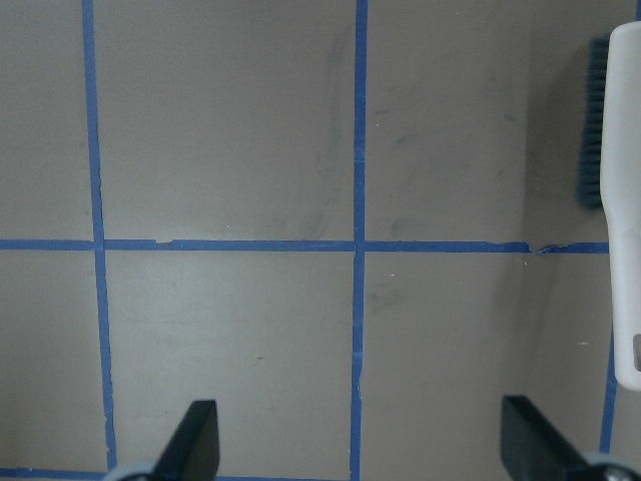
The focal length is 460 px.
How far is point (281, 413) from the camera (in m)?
0.455
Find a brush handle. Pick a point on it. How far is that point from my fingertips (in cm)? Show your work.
Where the fingertips would meet: at (357, 411), depth ≈ 16.0 cm
Brush handle: at (622, 109), depth ≈ 35.2 cm
Ahead = object depth - fingertip depth = 35.2 - 16.0 = 19.2 cm
Right of the fingertips ≈ 21.6 cm
Down from the fingertips ≈ -15.8 cm
Straight-line distance = sqrt(ahead^2 + right^2 + down^2) = sqrt(19.2^2 + 21.6^2 + (-15.8)^2) = 32.9 cm
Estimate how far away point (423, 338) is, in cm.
43.8
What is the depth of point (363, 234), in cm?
42.7
